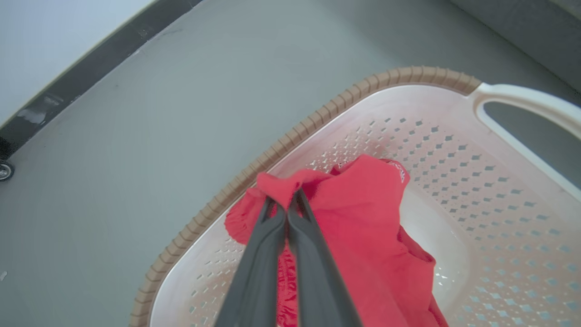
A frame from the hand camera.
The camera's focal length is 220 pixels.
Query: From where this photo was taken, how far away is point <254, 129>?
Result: Approximately 33.5 centimetres.
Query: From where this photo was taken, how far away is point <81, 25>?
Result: Its depth is about 34.6 centimetres.
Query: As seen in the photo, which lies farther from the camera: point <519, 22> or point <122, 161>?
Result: Point <122, 161>, I'd say.
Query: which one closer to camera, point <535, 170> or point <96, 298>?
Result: Looks like point <535, 170>.
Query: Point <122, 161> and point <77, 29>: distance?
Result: Around 23.3 centimetres.
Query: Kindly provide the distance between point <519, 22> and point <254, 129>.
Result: About 33.2 centimetres.
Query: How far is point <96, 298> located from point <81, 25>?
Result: Roughly 44.7 centimetres in a straight line.
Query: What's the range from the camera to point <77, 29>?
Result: Approximately 34.7 centimetres.
